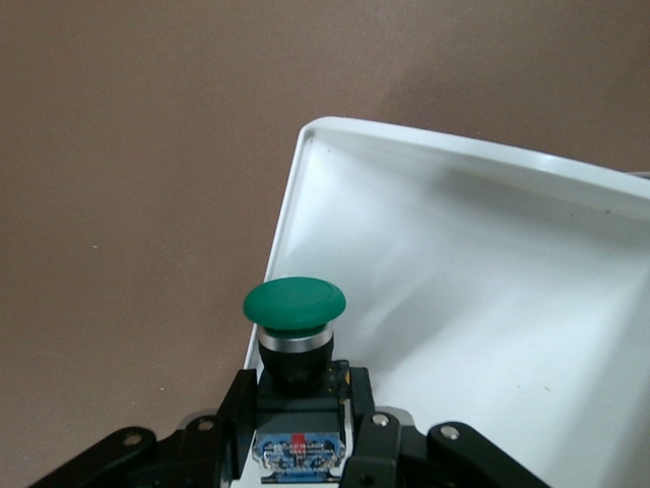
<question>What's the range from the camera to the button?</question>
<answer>about 137 mm</answer>
